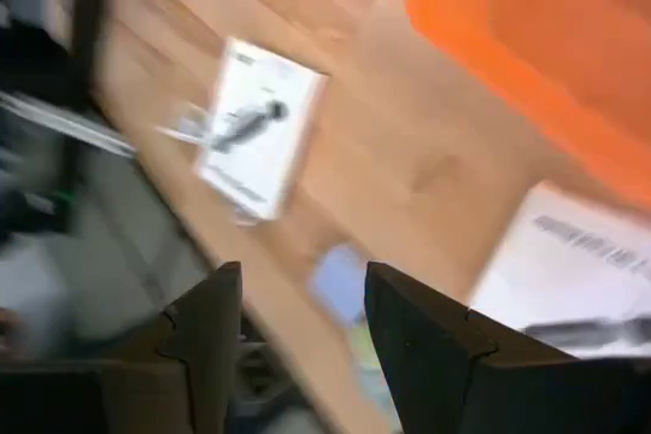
the grey cube near [338, 280] side relative to gripper (left/right) ... right
